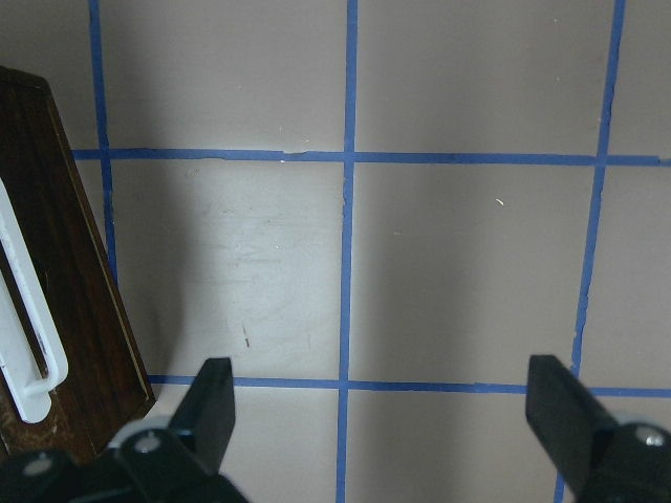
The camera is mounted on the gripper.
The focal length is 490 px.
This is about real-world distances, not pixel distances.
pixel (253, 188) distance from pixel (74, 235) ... 6.5in
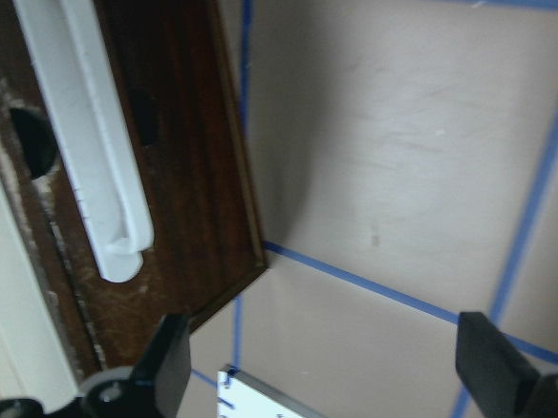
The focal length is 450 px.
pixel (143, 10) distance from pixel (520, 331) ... 14.5in
